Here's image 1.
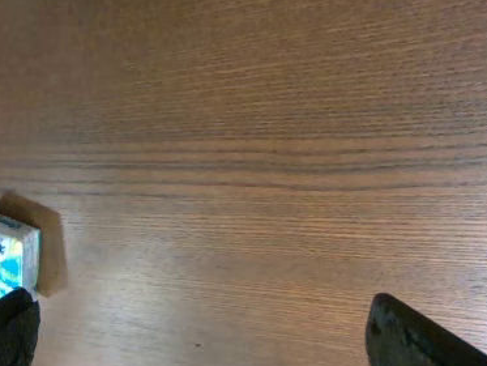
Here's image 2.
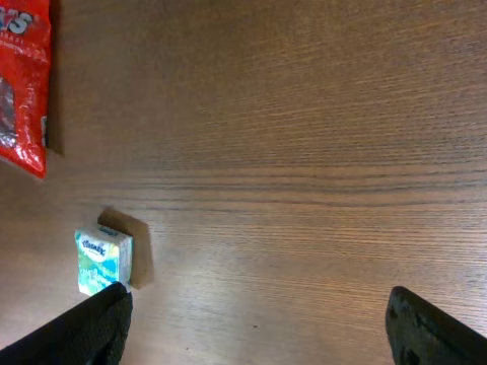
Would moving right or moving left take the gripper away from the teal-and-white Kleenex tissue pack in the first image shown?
Right.
